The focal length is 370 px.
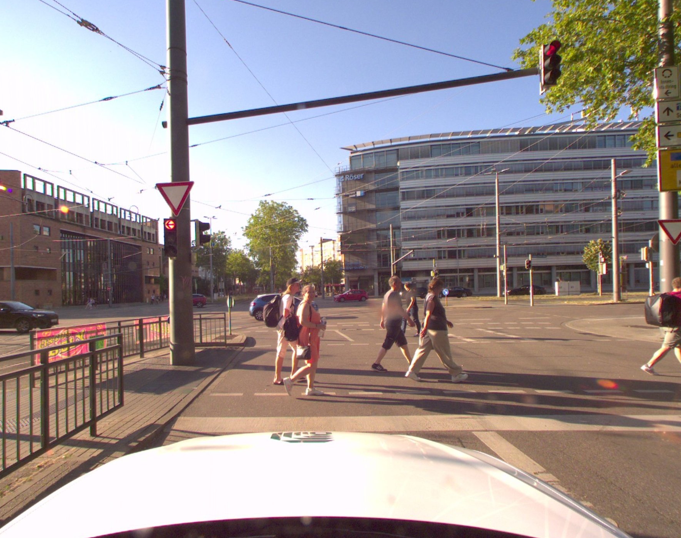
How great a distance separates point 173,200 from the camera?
25.5 feet

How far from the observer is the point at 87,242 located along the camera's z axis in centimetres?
6089

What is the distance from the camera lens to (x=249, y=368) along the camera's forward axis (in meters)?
7.39

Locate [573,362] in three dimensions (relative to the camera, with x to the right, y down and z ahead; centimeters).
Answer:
(465, 191, 816)

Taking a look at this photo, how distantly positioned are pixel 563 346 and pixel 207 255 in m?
67.5

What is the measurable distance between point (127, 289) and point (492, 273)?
2613 inches

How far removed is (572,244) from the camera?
206 feet

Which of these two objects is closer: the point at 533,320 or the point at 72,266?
the point at 533,320

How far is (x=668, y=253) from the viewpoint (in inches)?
2534

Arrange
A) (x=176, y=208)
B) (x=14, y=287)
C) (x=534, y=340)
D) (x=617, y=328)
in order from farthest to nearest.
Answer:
(x=14, y=287) → (x=617, y=328) → (x=534, y=340) → (x=176, y=208)

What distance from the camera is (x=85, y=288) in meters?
59.3

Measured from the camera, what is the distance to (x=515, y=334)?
13.1 meters

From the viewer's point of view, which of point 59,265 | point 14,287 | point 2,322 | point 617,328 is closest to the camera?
point 617,328

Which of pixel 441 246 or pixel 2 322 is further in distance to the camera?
pixel 441 246

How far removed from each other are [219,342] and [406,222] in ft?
181

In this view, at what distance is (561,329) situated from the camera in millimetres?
14706

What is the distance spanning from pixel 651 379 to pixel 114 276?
6685cm

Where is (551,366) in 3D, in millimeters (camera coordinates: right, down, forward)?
(4014, 1896, 7729)

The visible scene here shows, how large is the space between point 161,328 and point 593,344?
11484 millimetres

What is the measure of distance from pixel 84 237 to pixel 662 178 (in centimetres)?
7682

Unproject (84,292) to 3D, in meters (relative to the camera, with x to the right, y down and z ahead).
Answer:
(-44.30, 3.84, 59.52)

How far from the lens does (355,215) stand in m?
66.0

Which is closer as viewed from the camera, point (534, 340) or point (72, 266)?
point (534, 340)
